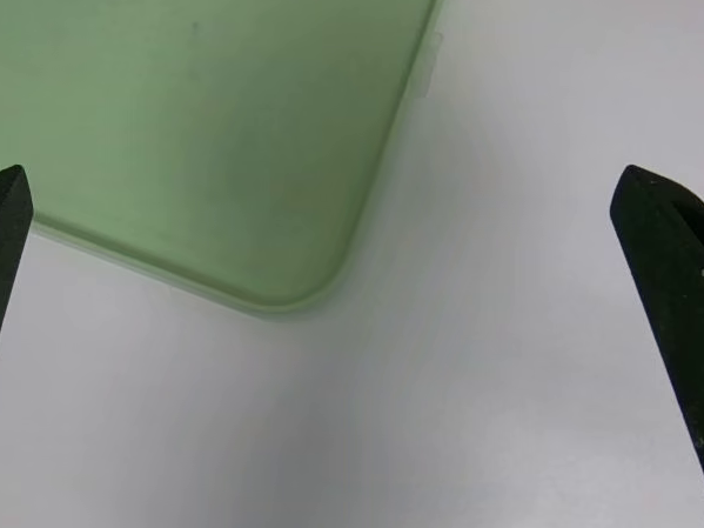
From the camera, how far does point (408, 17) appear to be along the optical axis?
0.340m

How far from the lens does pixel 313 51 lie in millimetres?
343

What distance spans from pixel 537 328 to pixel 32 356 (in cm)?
22.3

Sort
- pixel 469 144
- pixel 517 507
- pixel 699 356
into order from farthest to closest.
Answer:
pixel 469 144
pixel 517 507
pixel 699 356

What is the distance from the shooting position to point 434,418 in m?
0.317

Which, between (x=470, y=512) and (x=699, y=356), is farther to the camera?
(x=470, y=512)

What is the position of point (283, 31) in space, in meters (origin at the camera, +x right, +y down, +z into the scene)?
(-0.032, -0.107, 0.346)

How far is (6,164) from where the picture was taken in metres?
0.354

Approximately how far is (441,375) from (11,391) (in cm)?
19.5

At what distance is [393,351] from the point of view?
32.2 centimetres

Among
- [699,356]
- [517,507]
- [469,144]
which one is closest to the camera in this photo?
[699,356]

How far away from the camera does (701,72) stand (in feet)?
1.060

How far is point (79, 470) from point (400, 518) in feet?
0.462

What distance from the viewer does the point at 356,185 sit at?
13.09 inches

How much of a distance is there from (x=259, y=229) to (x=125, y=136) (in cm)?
8.1

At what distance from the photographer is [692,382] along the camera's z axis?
10.4 centimetres

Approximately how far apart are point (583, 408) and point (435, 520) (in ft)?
0.236

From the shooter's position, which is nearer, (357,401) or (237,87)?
(357,401)

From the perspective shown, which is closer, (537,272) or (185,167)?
(537,272)

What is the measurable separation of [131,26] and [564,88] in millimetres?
202

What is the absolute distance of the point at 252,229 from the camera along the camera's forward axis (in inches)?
13.22

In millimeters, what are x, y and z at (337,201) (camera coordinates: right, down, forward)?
(-7, -27, 333)

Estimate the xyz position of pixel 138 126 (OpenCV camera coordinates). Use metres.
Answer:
(-0.102, -0.065, 0.349)
